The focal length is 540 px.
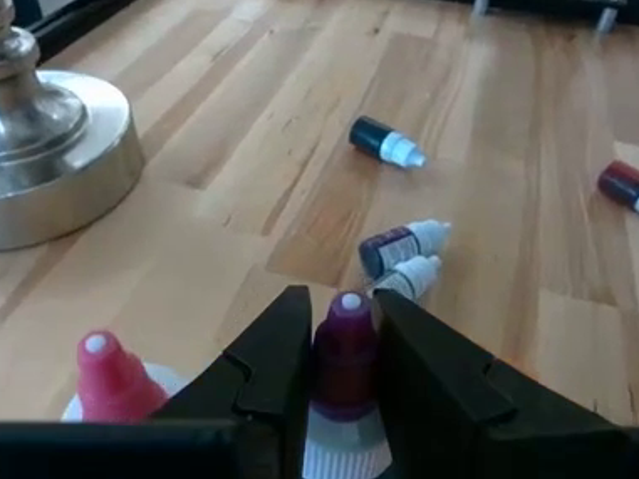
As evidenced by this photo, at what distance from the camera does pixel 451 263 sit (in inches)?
10.72

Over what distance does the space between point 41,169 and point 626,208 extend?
312 mm

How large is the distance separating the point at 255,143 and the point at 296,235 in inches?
3.55

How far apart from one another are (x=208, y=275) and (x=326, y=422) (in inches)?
6.80

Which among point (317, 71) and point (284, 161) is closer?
point (284, 161)

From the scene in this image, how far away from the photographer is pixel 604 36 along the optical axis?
0.481m

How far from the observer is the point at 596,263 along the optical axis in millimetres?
276

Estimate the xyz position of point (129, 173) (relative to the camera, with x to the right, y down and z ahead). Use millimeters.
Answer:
(-107, -37, 301)

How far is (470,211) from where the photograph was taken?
0.301m

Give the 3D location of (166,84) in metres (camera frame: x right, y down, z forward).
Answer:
(-0.114, -0.116, 0.397)

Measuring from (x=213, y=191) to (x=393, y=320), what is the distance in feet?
0.764

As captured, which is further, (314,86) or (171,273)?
(314,86)

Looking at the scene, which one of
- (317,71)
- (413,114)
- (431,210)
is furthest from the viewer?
(317,71)

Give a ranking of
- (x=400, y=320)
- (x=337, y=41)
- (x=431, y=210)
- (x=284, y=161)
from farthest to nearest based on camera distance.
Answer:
(x=337, y=41)
(x=284, y=161)
(x=431, y=210)
(x=400, y=320)

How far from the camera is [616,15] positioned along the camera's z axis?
0.476 metres

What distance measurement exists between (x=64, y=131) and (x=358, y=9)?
0.334 m

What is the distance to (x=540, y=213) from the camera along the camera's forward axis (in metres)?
0.303

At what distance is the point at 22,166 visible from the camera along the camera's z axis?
0.261m

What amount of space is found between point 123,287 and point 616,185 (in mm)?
269

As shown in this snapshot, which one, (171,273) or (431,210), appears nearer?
(171,273)

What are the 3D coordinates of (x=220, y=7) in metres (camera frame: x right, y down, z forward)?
(-0.095, -0.223, 0.510)

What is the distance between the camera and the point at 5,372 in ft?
0.715

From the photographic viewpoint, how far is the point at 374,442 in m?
0.100
